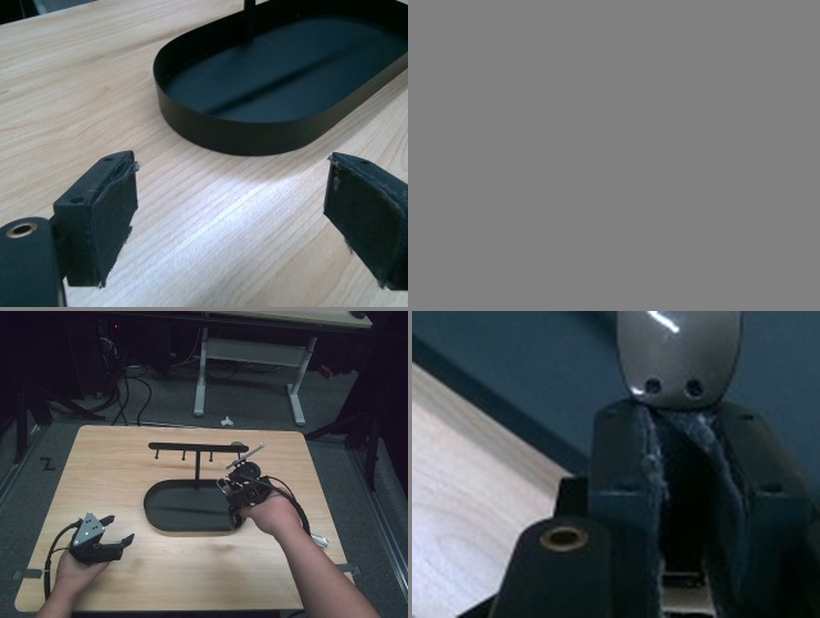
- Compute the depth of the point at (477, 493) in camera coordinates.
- About 25cm.
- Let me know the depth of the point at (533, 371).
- About 25cm.
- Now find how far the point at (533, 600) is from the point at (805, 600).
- About 3cm.
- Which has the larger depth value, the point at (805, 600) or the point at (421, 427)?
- The point at (421, 427).
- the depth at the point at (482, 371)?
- About 26cm.
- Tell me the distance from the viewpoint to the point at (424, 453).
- About 25cm.
